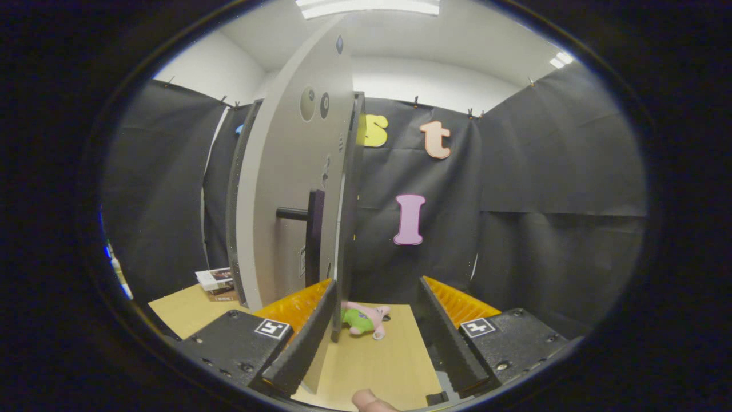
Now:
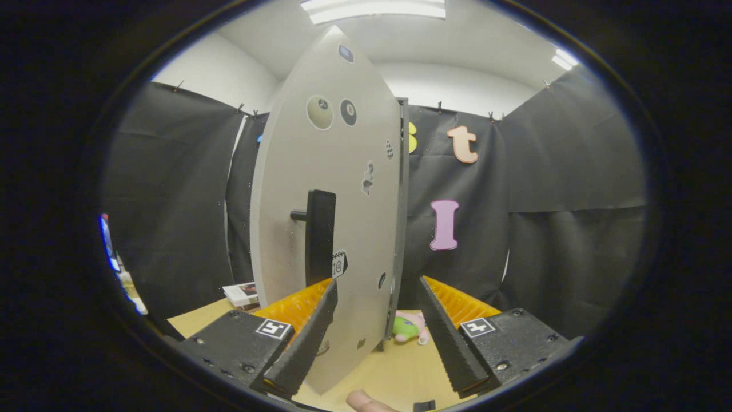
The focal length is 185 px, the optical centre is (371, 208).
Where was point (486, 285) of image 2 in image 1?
[455, 283]
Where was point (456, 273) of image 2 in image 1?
[422, 269]
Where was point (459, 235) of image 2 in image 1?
[425, 231]
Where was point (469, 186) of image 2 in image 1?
[438, 182]
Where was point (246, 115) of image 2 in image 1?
[228, 107]
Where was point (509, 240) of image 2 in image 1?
[479, 238]
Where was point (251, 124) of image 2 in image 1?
[232, 115]
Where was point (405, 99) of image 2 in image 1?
[360, 93]
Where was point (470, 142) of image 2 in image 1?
[443, 137]
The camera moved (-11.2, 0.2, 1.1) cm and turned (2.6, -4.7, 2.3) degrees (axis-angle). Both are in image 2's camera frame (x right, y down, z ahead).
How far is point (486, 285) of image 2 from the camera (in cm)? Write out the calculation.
Match in image 1: (455, 283)
Lens distortion: too large to triangulate
Depth ≈ 86.5 cm
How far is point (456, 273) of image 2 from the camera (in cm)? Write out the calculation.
Match in image 1: (422, 269)
Lens distortion: too large to triangulate
Depth ≈ 92.7 cm
